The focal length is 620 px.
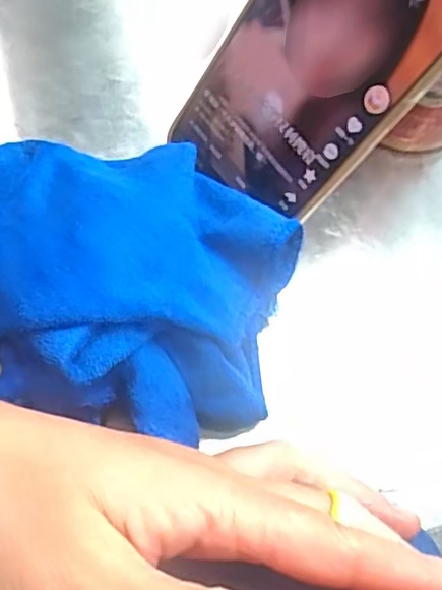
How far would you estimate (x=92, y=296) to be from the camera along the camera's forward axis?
0.21m

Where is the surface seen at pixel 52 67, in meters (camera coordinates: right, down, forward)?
(-0.087, -0.116, 0.314)

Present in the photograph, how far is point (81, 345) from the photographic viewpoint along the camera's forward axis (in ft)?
0.70

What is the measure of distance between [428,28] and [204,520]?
166 millimetres

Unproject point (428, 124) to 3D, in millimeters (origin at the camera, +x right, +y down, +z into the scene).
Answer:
(93, -77, 291)

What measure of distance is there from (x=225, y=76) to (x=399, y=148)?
0.322 ft

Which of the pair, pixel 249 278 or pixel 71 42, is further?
pixel 71 42

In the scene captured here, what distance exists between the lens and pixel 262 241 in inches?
9.70

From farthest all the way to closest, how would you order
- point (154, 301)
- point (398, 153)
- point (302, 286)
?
1. point (302, 286)
2. point (398, 153)
3. point (154, 301)

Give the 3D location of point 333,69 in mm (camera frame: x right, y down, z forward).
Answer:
(40, -80, 228)

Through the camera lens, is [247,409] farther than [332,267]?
No

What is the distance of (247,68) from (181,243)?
3.14 inches

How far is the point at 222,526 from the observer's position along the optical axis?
165mm

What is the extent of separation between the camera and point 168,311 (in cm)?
21.3

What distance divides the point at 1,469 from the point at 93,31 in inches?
9.68

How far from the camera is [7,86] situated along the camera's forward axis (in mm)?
304

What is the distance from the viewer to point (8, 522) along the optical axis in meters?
0.15

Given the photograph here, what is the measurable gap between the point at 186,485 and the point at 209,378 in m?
0.07

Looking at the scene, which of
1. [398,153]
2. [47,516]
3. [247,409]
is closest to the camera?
[47,516]

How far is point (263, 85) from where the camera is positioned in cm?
25.2

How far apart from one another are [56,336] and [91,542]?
8.4 centimetres

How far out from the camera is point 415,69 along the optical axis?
8.35 inches

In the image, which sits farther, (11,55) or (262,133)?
(11,55)
